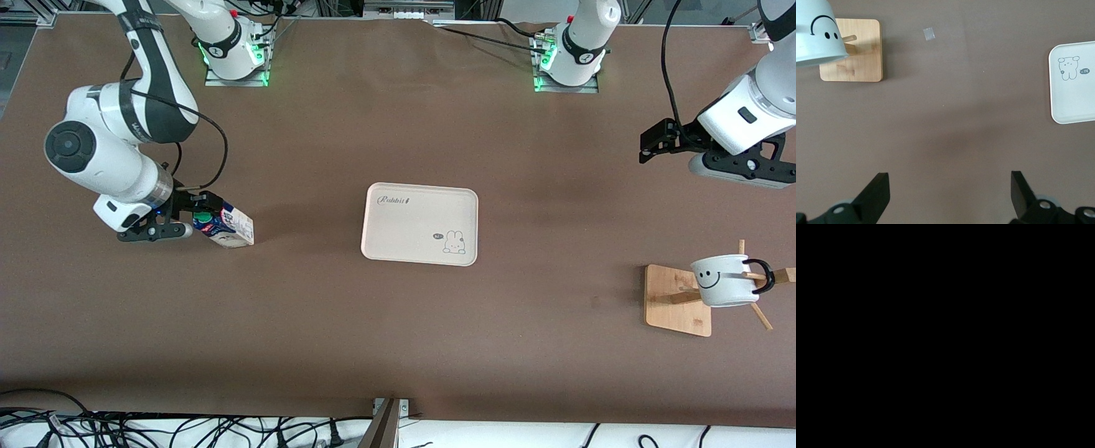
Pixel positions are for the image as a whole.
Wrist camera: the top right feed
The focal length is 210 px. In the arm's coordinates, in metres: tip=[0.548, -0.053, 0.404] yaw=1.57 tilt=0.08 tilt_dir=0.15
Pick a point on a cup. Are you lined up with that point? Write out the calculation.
Cup: pixel (811, 30)
Going straight down, the gripper lands at: (959, 95)
Gap right in the image ≈ -0.189 m
Gap up in the image ≈ 0.136 m
Image right, in the arm's axes = (cos(yaw), sin(yaw)) = (cos(1.57), sin(1.57)) = (0.001, 1.000)
Image up, in the arm's axes = (-sin(yaw), cos(yaw)) = (-1.000, 0.001)
Move = gap right · image right + gap up · image up = -0.189 · (0.001, 1.000) + 0.136 · (-1.000, 0.001) = (-0.136, -0.189) m
Target = tip + move = (0.548, -0.053) + (-0.136, -0.189) = (0.412, -0.242) m
Length of the move = √((-0.136)² + (-0.189)²) = 0.233 m
Lined up (within 0.02 m)? 0.233 ≥ 0.02, so no
